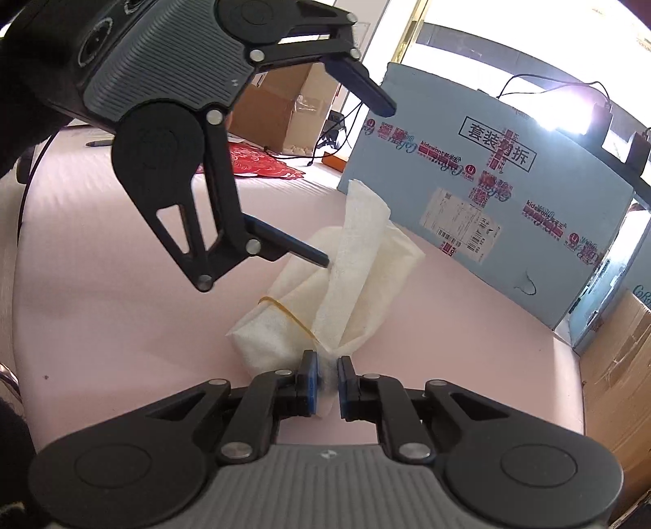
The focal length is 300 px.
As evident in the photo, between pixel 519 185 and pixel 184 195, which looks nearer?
pixel 184 195

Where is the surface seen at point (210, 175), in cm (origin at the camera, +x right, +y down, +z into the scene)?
(-5.1, -5.0, 12.0)

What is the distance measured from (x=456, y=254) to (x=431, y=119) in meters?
0.234

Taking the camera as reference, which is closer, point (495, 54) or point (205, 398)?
point (205, 398)

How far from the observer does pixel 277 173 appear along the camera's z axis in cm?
51.2

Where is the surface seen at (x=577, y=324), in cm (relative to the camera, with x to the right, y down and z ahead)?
(45.7, 6.5, 41.0)

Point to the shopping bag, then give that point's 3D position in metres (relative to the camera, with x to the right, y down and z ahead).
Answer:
[354,285], at (0.014, -0.002, 0.148)

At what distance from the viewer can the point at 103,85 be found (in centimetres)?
7.5

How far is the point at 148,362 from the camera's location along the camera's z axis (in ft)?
0.456

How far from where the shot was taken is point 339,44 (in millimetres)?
126

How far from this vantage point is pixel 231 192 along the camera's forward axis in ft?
0.416

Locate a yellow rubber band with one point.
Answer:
(289, 315)

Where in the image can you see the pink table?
(122,252)

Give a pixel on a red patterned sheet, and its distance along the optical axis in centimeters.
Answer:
[261, 165], 51.8 centimeters

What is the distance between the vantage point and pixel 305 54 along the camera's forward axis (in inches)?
4.74

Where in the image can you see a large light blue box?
(509, 212)

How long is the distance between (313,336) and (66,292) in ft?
0.549

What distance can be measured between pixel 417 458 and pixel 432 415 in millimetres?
32

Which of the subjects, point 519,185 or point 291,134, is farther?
point 291,134

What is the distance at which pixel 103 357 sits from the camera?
128 millimetres

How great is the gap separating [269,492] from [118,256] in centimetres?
22.3

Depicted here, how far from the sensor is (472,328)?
0.982 feet
